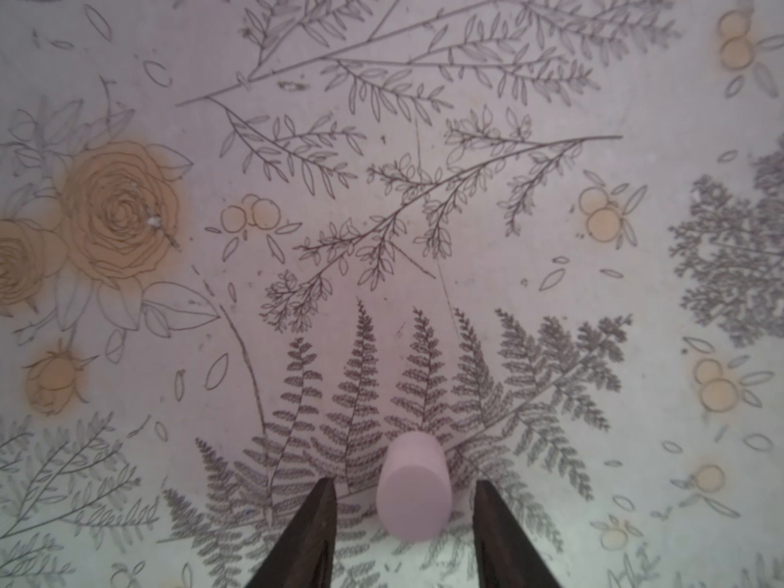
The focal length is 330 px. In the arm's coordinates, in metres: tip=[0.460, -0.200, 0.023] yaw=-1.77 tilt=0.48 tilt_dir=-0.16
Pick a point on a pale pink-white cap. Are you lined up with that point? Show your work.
Pale pink-white cap: pixel (414, 488)
Going straight down, the gripper lands at: (413, 491)
Error right in the picture ≈ 0.001 m
Error up in the picture ≈ 0.006 m
Picture right, in the arm's axes = (cos(yaw), sin(yaw)) = (cos(-1.77), sin(-1.77)) = (-0.198, -0.980)
Picture up, in the arm's axes = (-sin(yaw), cos(yaw)) = (0.980, -0.198)
Move = error right × picture right + error up × picture up = 0.001 × (-0.198, -0.980) + 0.006 × (0.980, -0.198) = (0.006, -0.002) m
Goal = tip + move = (0.460, -0.200) + (0.006, -0.002) = (0.466, -0.202) m
Length of the move = √(0.006² + (-0.002)²) = 0.006 m
Lined up (within 0.02 m)? 0.006 < 0.02, so yes
